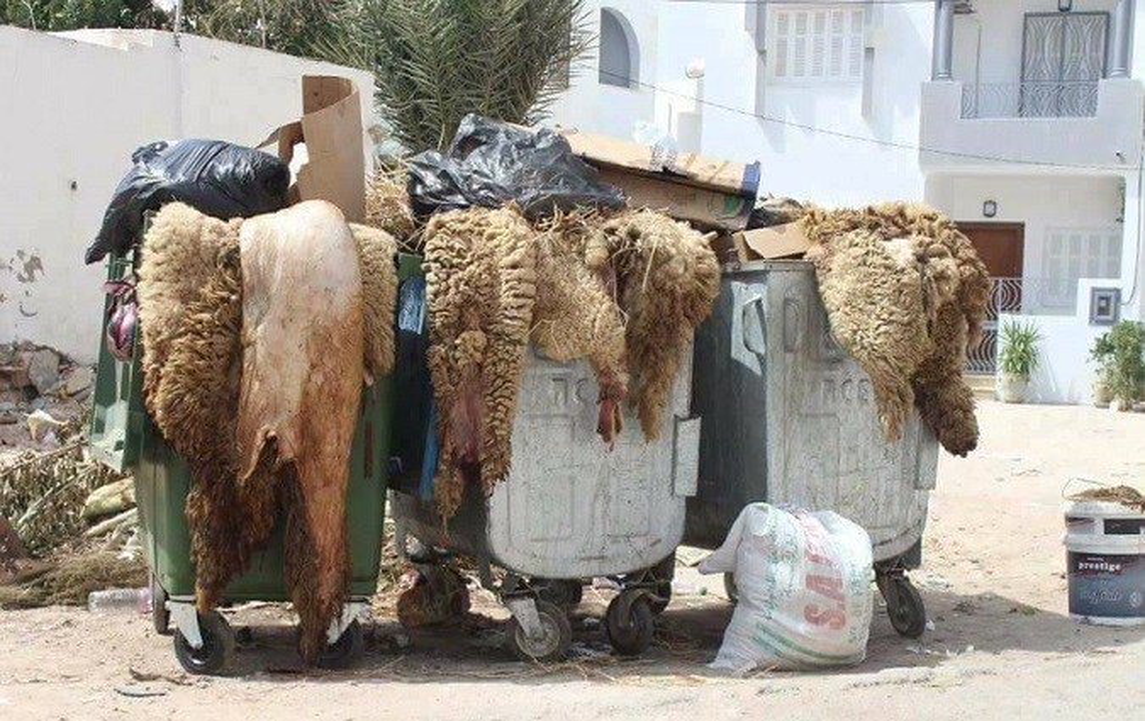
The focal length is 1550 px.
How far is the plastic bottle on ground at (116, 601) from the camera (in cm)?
671.1
